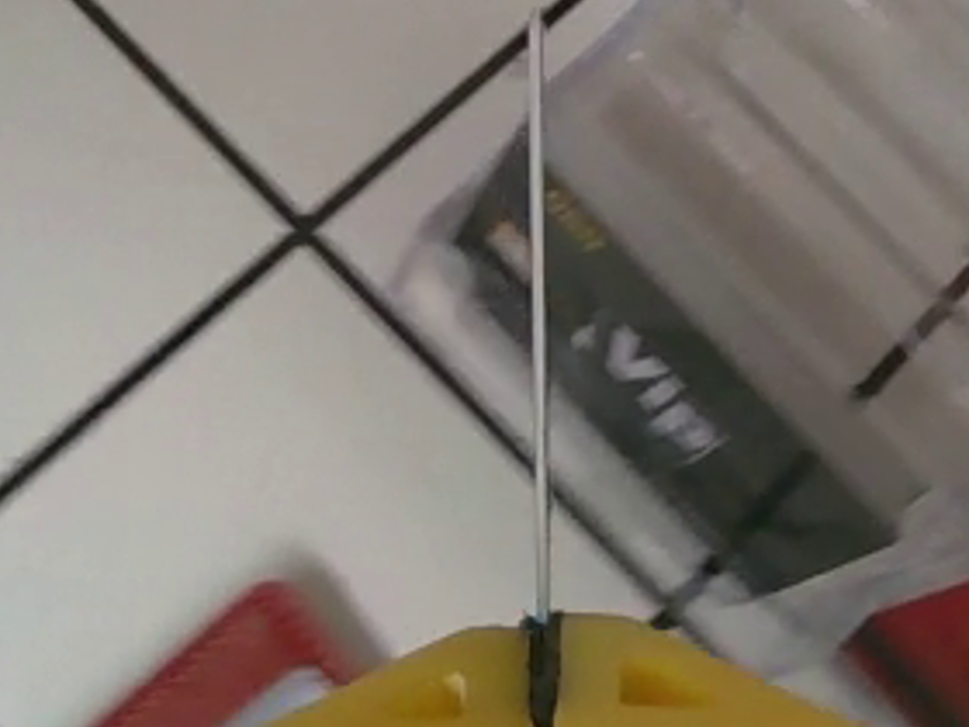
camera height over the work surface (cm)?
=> 25.6
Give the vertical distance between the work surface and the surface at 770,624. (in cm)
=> 0.0
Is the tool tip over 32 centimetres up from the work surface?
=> no
